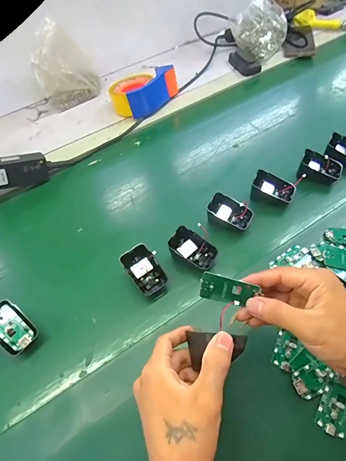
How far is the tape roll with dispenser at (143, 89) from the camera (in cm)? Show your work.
Edges: (112, 105), (177, 83)
Actual size ≈ 15.9 cm
Size in the image = √((177 - 112)² + (105 - 83)²) = 69 px
Focal length ≈ 300 px
Distance from the camera = focal length · actual size / size in the image = 300 · 15.9 / 69 = 69.1 cm
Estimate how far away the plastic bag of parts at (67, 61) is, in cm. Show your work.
Edges: (45, 18), (88, 100)
Actual size ≈ 21.5 cm
Size in the image = √((88 - 45)² + (100 - 18)²) = 93 px
Distance from the camera = focal length · actual size / size in the image = 300 · 21.5 / 93 = 69.4 cm
